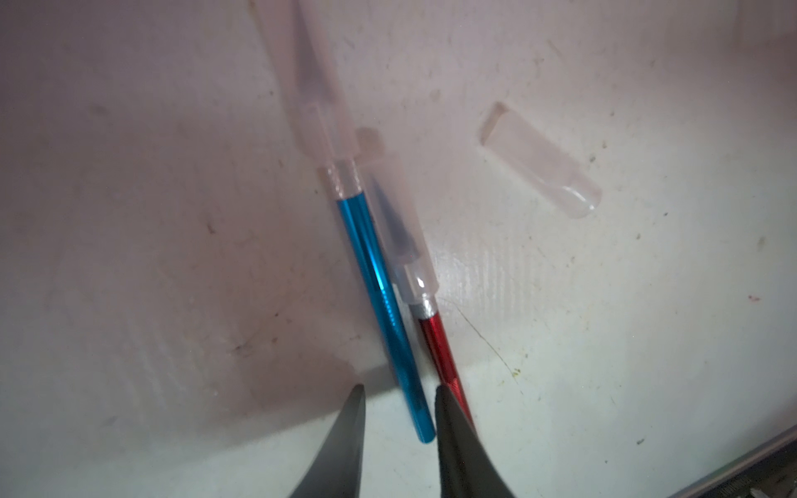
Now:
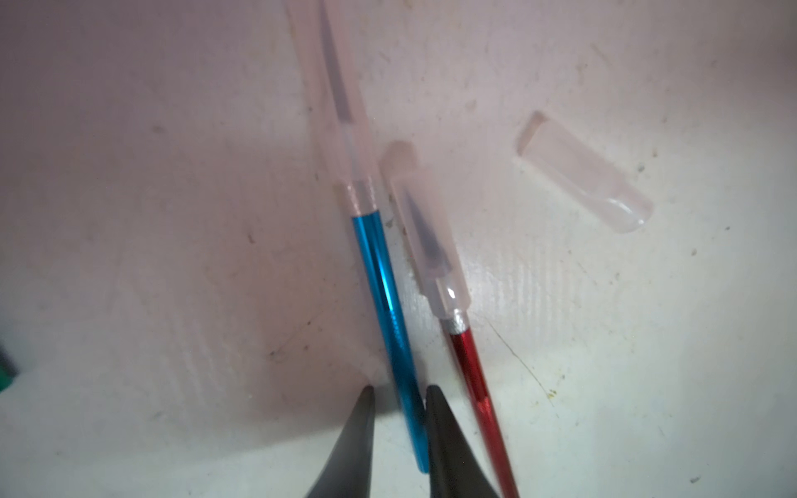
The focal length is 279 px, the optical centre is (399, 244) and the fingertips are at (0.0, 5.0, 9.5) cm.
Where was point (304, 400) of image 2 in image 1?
[275, 394]
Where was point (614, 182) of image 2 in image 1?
[569, 171]
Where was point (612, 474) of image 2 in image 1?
[571, 443]
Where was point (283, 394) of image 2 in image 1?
[252, 389]
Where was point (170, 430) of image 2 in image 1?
[126, 435]
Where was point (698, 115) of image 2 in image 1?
[642, 109]
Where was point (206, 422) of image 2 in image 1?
[168, 424]
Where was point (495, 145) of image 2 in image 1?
[459, 134]
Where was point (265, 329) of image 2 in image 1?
[230, 323]
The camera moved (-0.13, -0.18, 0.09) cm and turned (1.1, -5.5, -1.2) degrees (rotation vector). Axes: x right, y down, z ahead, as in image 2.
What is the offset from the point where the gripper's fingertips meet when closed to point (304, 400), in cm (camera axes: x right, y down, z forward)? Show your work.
In image 1: (275, 394)
Lens distortion: small
Without the rotation = (275, 394) rotated by (-1.1, 5.5, 1.2) degrees = (302, 393)
Parallax in y = 393 − 400 = -7 px, too small to triangulate
Depth ≈ 9.1 cm
Right of the camera ≈ -3.1 cm
Down from the camera ≈ 4.8 cm
From the fingertips = (right, down, depth) − fingertips = (-3.1, 4.8, 9.1) − (0.0, 5.0, 9.5) = (-3.1, -0.2, -0.4) cm
Would closing now pinch that exact spot? maybe
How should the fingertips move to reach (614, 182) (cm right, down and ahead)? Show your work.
In image 1: (569, 171)
Lens distortion: small
Without the rotation = (569, 171) rotated by (-1.1, 5.5, 1.2) degrees = (609, 176)
Parallax in y = 176 − 182 = -6 px, too small to triangulate
Depth ≈ 9.0 cm
Right of the camera = (x − centre x) × depth ÷ focal length = (614 − 399) × 9.0 ÷ 279 = 6.9 cm
Down from the camera = (y − centre y) × depth ÷ focal length = (182 − 244) × 9.0 ÷ 279 = -2.0 cm
From the fingertips = (right, down, depth) − fingertips = (6.9, -2.0, 9.0) − (0.0, 5.0, 9.5) = (6.9, -7.0, -0.5) cm
Would closing now pinch that exact spot? no
